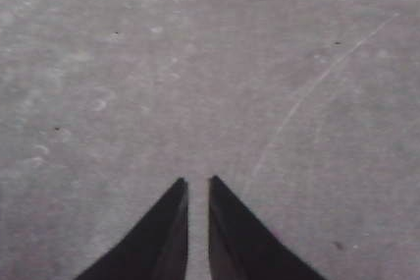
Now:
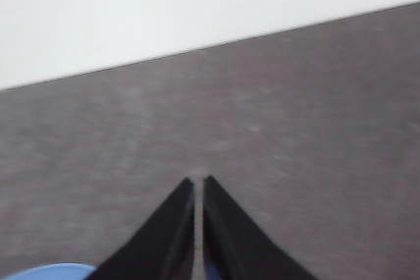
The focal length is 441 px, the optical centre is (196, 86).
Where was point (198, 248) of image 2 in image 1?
[57, 129]
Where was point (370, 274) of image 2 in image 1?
[245, 179]
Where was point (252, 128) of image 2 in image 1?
[152, 28]
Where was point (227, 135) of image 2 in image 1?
[122, 29]
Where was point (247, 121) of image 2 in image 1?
[148, 21]
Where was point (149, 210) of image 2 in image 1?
[7, 83]
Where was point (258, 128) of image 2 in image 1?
[159, 30]
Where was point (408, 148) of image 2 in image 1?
[309, 75]
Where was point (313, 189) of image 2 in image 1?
[203, 94]
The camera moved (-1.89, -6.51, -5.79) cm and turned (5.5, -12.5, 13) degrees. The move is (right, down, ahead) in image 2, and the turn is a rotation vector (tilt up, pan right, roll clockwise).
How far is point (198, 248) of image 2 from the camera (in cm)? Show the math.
Match in image 1: (57, 129)
Lens distortion: small
Without the rotation = (57, 129) rotated by (-5.5, 12.5, -13) degrees = (173, 188)
Shift in y = 188 - 248 = -60 px
Pixels from centre = 188 - 86 = 102 px
Depth = (focal length × move down - pixels from centre × move ahead) / shift = (441 × (-6.51) - 102 × (-5.79)) / (-60) = (-2870.91 - (-590.58)) / (-60) = -2280.33 / (-60) = 38.0 cm
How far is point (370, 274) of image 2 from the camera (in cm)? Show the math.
Match in image 1: (245, 179)
Lens distortion: small
Without the rotation = (245, 179) rotated by (-5.5, 12.5, -13) degrees = (375, 205)
Shift in y = 205 - 274 = -69 px
Pixels from centre = 205 - 86 = 119 px
Depth = (focal length × move down - pixels from centre × move ahead) / shift = (441 × (-6.51) - 119 × (-5.79)) / (-69) = (-2870.91 - (-689.01)) / (-69) = -2181.9 / (-69) = 31.6 cm
